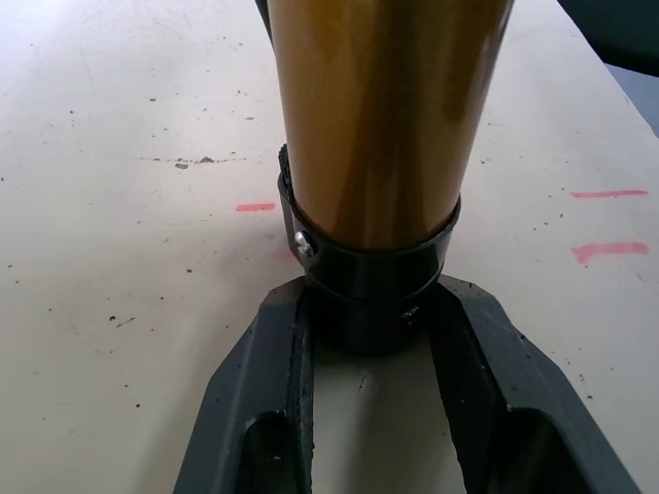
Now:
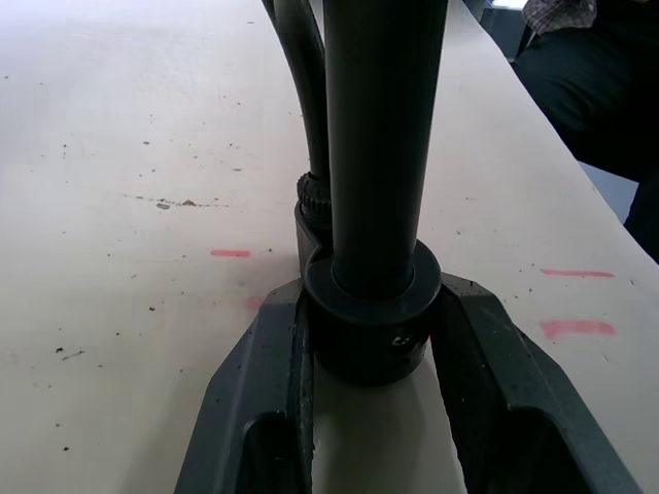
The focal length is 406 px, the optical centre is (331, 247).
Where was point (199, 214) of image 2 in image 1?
[218, 170]
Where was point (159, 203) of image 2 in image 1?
[177, 163]
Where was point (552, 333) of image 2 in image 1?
[584, 258]
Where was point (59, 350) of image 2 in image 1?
[112, 318]
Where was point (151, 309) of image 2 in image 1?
[189, 270]
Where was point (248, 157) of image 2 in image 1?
[259, 104]
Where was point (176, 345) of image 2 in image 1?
[217, 303]
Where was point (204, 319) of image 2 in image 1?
[240, 276]
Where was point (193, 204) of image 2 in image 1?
[210, 160]
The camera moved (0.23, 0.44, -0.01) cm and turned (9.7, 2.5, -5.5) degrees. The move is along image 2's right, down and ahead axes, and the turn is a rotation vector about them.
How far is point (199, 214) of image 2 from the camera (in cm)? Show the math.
Same point in image 1: (218, 170)
Lens distortion: small
With the camera's turn undone = (218, 170) rotated by (-9.7, -2.5, 5.5) degrees = (206, 228)
Shift in y = 228 − 214 = 14 px
Pixels from centre = 228 − 247 = -19 px
Depth = (focal length × move down − pixels from centre × move ahead) / shift = (406 × 0.44 − (-19) × (-0.01)) / 14 = (178.64 − 0.19) / 14 = 178.45 / 14 = 12.7 cm
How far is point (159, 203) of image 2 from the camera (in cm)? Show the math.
Same point in image 1: (177, 163)
Lens distortion: small
With the camera's turn undone = (177, 163) rotated by (-9.7, -2.5, 5.5) degrees = (166, 217)
Shift in y = 217 − 203 = 14 px
Pixels from centre = 217 − 247 = -30 px
Depth = (focal length × move down − pixels from centre × move ahead) / shift = (406 × 0.44 − (-30) × (-0.01)) / 14 = (178.64 − 0.3) / 14 = 178.34 / 14 = 12.7 cm
